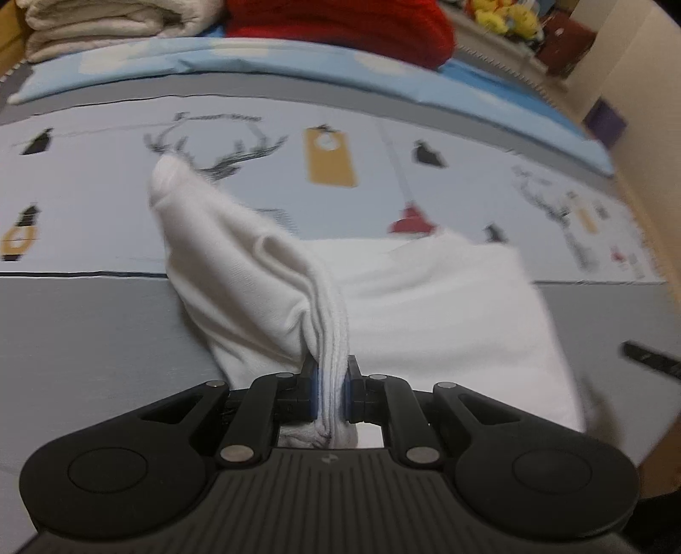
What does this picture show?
It shows your gripper pinching a white piece of fabric above a grey and white patterned sheet, with blankets in the background.
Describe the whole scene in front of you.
Your black gripper is holding up part of a white cloth, while the rest of it lies on a grey and white sheet printed with antlers and lamps. Behind it are a light blue strip of cloth, a pale folded blanket and a red one. Some yellow toys sit in the background at the upper right.
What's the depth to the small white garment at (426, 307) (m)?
The camera is 0.279 m from the small white garment at (426, 307).
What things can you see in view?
A white cloth, a grey and white printed sheet, a light blue cloth, a red blanket, a folded pale blanket and some yellow toys.
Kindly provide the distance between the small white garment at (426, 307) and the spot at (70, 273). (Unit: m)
It comes to 0.346 m.
